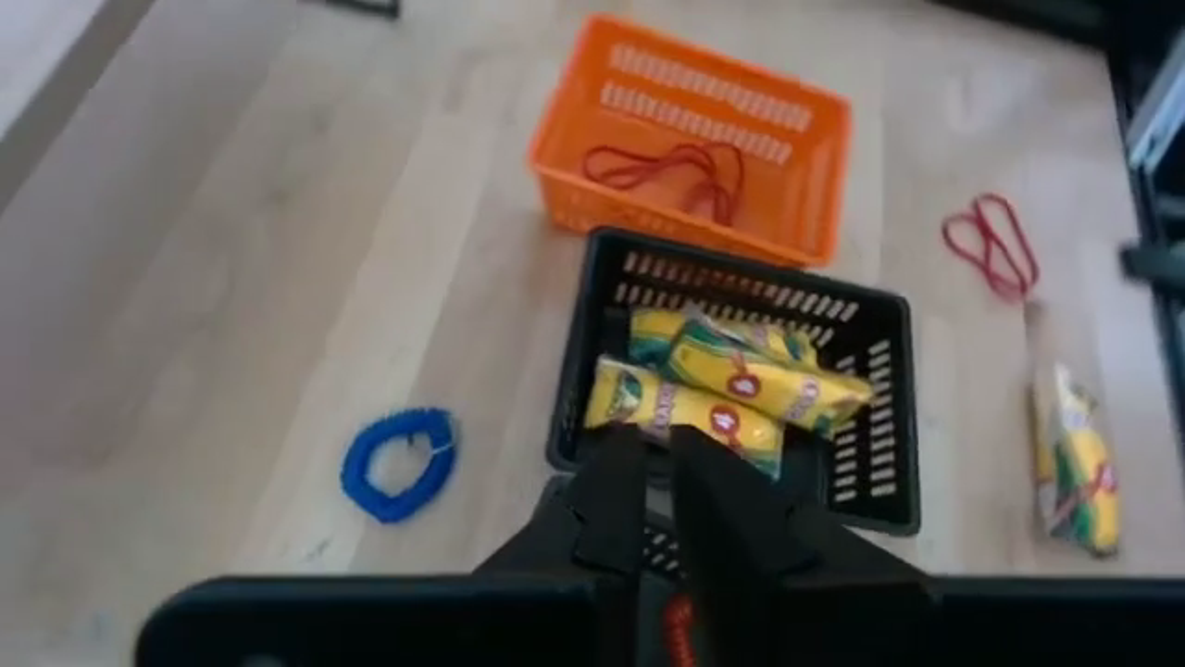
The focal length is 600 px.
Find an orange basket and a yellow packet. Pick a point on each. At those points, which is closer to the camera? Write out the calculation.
Orange basket: pixel (652, 95), depth: about 35.0 cm
Yellow packet: pixel (636, 397), depth: about 27.3 cm
Compare the depths: 27.3 < 35.0
Closer: yellow packet
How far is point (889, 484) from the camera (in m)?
0.258
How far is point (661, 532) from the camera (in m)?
0.238
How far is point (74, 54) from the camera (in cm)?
16.5
